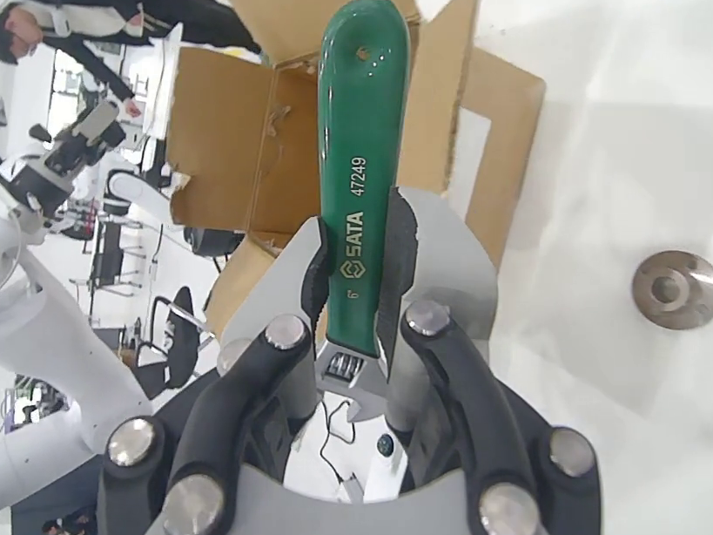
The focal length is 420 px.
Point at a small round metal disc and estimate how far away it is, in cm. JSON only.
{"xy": [678, 287], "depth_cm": 27.7}
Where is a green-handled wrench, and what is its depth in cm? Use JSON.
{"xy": [364, 164], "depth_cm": 10.8}
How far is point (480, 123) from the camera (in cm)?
35.8
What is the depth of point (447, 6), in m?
0.25
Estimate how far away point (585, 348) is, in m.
0.34
